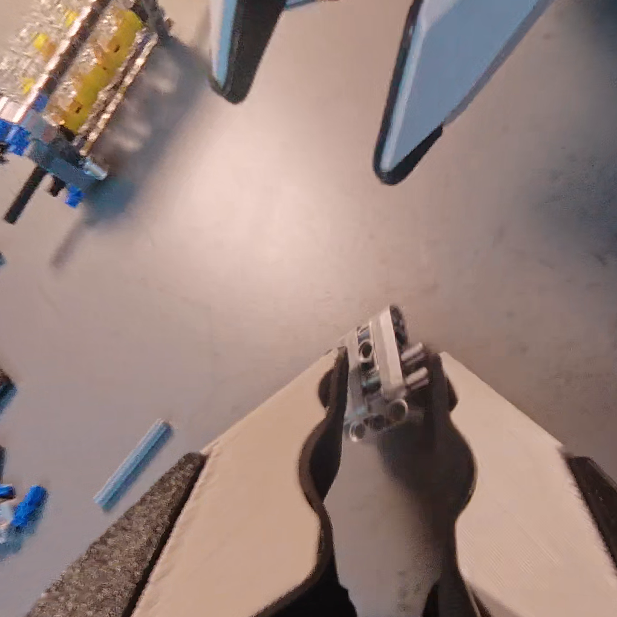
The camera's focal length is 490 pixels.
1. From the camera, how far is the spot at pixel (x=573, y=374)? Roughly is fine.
about 5 in
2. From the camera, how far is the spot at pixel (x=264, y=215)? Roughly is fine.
about 8 in
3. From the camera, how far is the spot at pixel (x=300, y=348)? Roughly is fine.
about 7 in
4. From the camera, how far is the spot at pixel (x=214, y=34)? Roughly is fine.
about 5 in
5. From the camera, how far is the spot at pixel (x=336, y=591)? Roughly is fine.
about 5 in
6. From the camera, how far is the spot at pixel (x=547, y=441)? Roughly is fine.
about 3 in
